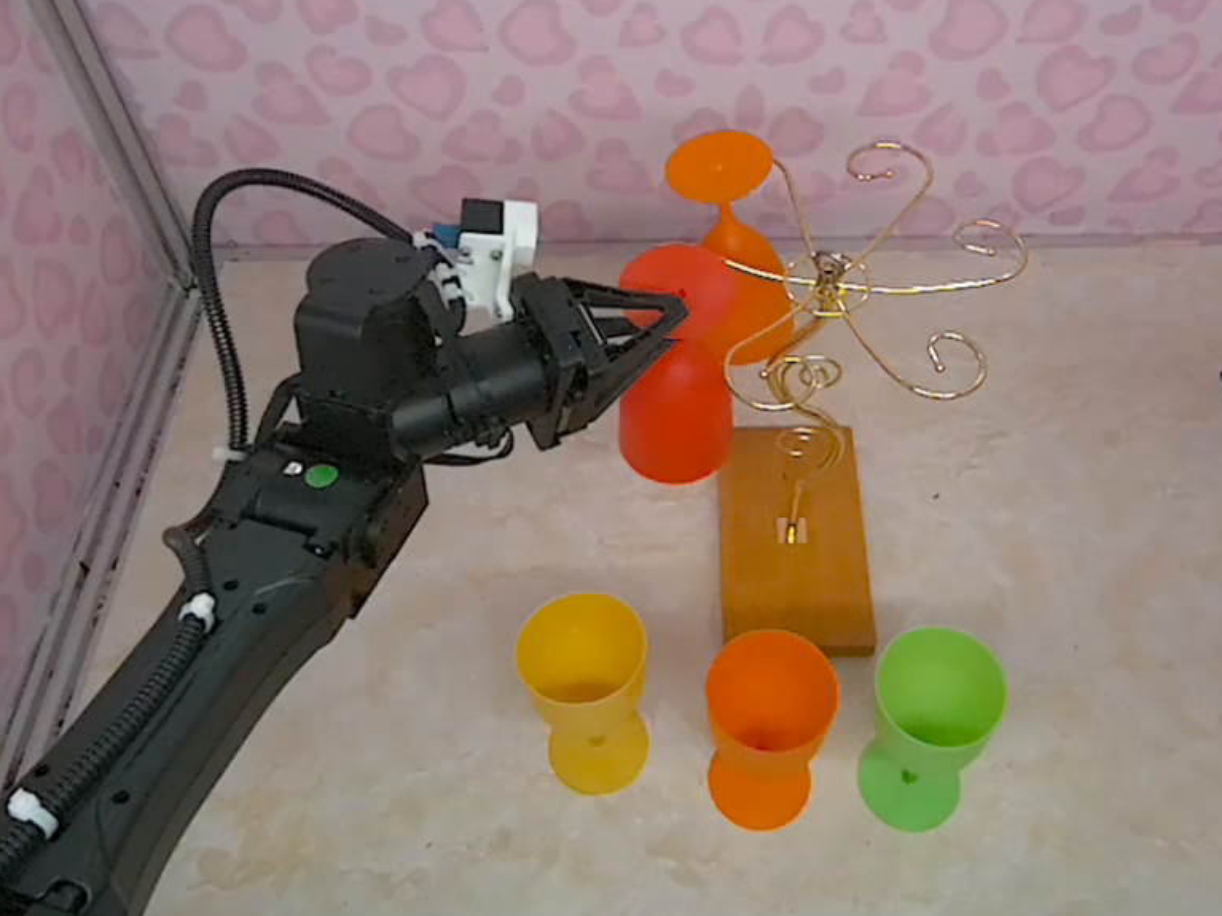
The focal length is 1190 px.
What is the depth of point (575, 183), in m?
1.199
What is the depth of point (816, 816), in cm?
86.7
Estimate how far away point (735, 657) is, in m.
0.773
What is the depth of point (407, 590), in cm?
98.4
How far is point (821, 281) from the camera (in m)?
0.765
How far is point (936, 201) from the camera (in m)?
1.236
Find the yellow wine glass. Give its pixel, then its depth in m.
(583, 655), 0.833 m
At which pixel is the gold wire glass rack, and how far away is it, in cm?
(835, 282), 76.5 cm
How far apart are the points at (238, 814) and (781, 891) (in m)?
0.398
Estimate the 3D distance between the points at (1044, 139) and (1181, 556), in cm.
42.2
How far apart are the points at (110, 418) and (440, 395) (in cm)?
67.3
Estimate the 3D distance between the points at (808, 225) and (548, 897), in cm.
69.7
